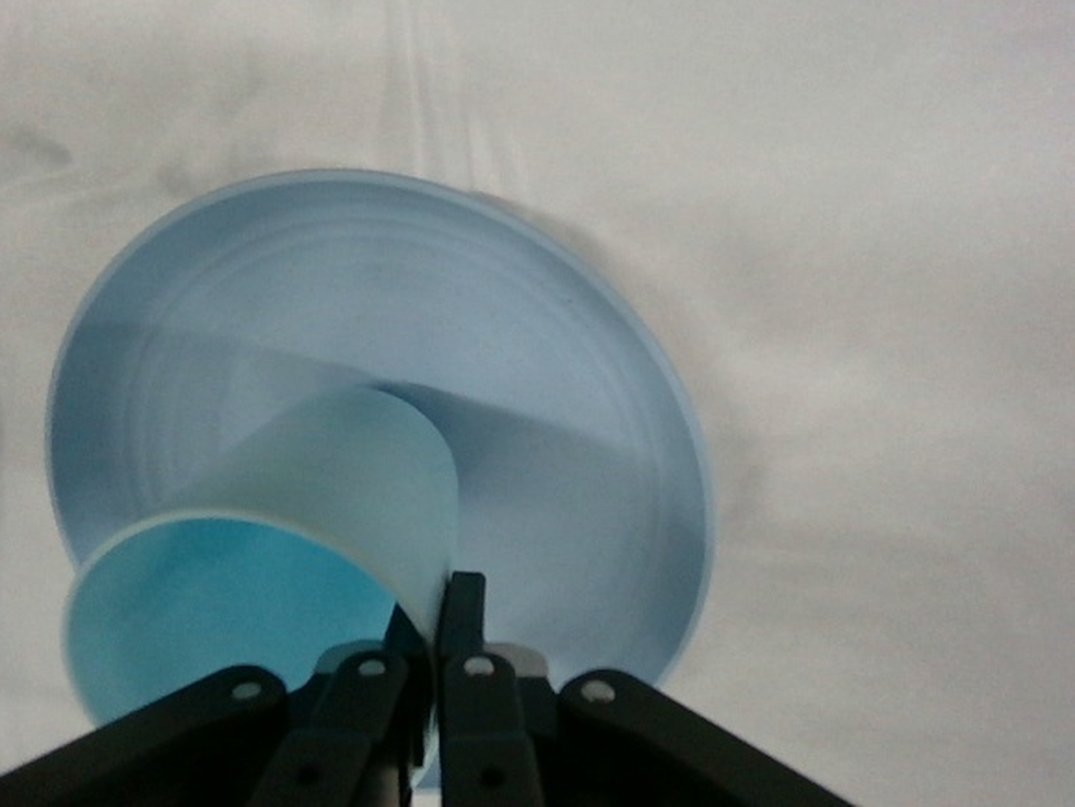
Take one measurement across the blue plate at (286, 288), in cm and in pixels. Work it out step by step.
Real size: about 18.4 cm
Edge pixels: (73, 327), (707, 486)
Size in pixels = sqrt((707 - 73)^2 + (486 - 327)^2) = 654 px
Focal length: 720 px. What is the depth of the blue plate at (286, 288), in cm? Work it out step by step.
Distance = focal length * real size / size in pixels = 720 * 18.4 / 654 = 20.3 cm
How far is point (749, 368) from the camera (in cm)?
19.8
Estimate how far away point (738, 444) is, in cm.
20.4
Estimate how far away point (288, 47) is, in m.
0.191
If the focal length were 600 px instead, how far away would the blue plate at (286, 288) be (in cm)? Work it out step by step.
Distance = focal length * real size / size in pixels = 600 * 18.4 / 654 = 16.9 cm
